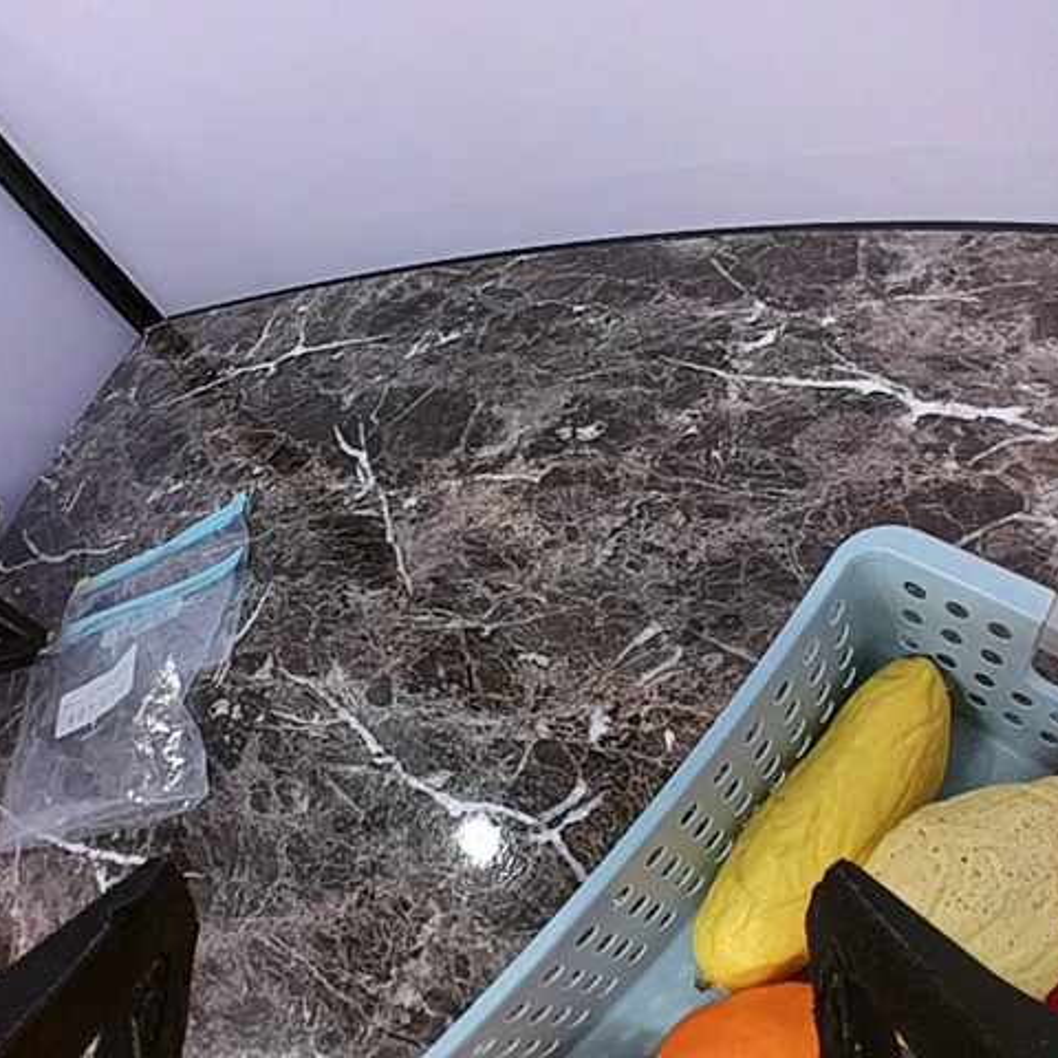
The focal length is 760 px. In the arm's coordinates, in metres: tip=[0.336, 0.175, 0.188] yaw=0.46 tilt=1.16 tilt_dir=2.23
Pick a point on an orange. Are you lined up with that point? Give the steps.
Orange: at (763, 1023)
Where the gripper would land if it went straight down: (701, 973)
Gap right in the image: about 0.021 m
Gap up in the image: about -0.018 m
Image right, in the arm's axes = (cos(yaw), sin(yaw)) = (cos(0.46), sin(0.46)) = (0.896, 0.444)
Image up, in the arm's axes = (-sin(yaw), cos(yaw)) = (-0.444, 0.896)
Move = gap right * image right + gap up * image up = 0.021 * (0.896, 0.444) + (-0.018) * (-0.444, 0.896) = (0.027, -0.007) m
New position = tip + move = (0.336, 0.175) + (0.027, -0.007) = (0.363, 0.168) m
Distance to move = sqrt(0.027^2 + (-0.007)^2) = 0.028 m
Lined up (within 0.02 m)? 0.028 >= 0.02, so no
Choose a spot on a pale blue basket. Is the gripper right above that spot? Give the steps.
Pale blue basket: at (600, 986)
Where the gripper would land if it went straight down: (701, 973)
Gap right in the image: about -0.034 m
Gap up in the image: about -0.001 m
Image right, in the arm's axes = (cos(yaw), sin(yaw)) = (cos(0.46), sin(0.46)) = (0.896, 0.444)
Image up, in the arm's axes = (-sin(yaw), cos(yaw)) = (-0.444, 0.896)
Move = gap right * image right + gap up * image up = -0.034 * (0.896, 0.444) + (-0.001) * (-0.444, 0.896) = (-0.030, -0.016) m
New position = tip + move = (0.336, 0.175) + (-0.030, -0.016) = (0.306, 0.159) m
Distance to move = sqrt((-0.030)^2 + (-0.016)^2) = 0.034 m
Lined up (within 0.02 m)? 0.034 >= 0.02, so no
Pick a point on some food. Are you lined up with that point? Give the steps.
Food: at (876, 765)
Where the gripper would land if it went straight down: (701, 973)
Gap right in the image: about 0.062 m
Gap up in the image: about 0.052 m
Image right, in the arm's axes = (cos(yaw), sin(yaw)) = (cos(0.46), sin(0.46)) = (0.896, 0.444)
Image up, in the arm's axes = (-sin(yaw), cos(yaw)) = (-0.444, 0.896)
Move = gap right * image right + gap up * image up = 0.062 * (0.896, 0.444) + 0.052 * (-0.444, 0.896) = (0.032, 0.074) m
New position = tip + move = (0.336, 0.175) + (0.032, 0.074) = (0.368, 0.249) m
Distance to move = sqrt(0.032^2 + 0.074^2) = 0.081 m
Lined up (within 0.02 m)? 0.081 >= 0.02, so no
